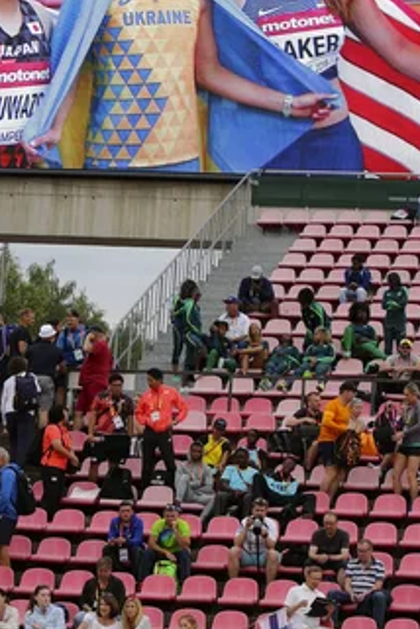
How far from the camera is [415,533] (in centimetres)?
2399

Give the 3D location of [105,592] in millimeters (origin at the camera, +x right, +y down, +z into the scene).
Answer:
(-1001, 2655, 22415)

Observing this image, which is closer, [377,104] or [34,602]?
[34,602]

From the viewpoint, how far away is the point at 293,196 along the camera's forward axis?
116 ft

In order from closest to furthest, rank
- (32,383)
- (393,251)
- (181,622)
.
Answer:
1. (181,622)
2. (32,383)
3. (393,251)

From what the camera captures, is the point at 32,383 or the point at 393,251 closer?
the point at 32,383

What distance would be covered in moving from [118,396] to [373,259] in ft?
26.1

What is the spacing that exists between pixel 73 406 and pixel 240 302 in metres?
4.53

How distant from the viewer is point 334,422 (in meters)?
25.2

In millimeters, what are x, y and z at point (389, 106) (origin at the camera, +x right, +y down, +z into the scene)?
(2694, -3120, 35395)

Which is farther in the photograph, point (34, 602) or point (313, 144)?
point (313, 144)

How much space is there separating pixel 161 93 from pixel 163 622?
14.2 meters

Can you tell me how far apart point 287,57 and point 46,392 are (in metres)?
10.2

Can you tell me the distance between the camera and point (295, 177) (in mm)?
35489

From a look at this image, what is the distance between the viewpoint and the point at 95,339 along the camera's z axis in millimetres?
26959

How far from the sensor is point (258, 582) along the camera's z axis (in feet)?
77.5

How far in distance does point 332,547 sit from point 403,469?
2227 mm

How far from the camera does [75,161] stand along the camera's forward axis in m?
35.9

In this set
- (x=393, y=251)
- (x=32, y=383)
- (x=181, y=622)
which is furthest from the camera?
(x=393, y=251)

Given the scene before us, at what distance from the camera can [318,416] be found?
26.0 meters

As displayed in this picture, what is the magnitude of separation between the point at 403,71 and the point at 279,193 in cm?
259

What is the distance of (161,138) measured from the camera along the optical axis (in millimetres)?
35706

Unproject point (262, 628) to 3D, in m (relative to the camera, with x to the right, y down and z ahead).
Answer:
(0.50, 3.01, 22.50)
